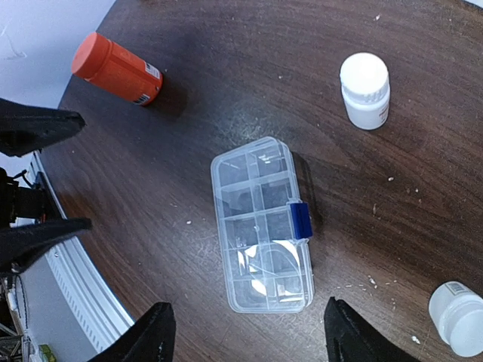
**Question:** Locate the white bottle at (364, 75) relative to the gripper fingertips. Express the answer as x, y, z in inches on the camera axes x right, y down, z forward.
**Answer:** [2.7, -4.5, 1.4]

